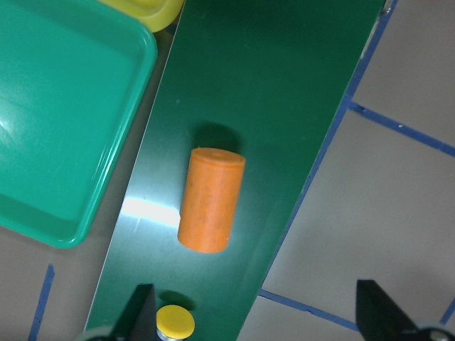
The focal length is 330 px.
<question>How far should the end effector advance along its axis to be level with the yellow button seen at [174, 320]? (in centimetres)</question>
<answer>14 centimetres</answer>
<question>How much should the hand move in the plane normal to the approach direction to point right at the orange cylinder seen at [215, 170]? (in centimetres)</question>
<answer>2 centimetres to the left and 5 centimetres up</answer>
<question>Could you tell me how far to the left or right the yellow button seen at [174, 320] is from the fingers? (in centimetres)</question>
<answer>6 centimetres to the left</answer>
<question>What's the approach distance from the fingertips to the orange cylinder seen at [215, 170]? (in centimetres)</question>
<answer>10 centimetres</answer>
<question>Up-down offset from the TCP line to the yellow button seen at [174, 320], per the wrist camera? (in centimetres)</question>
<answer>10 centimetres down</answer>
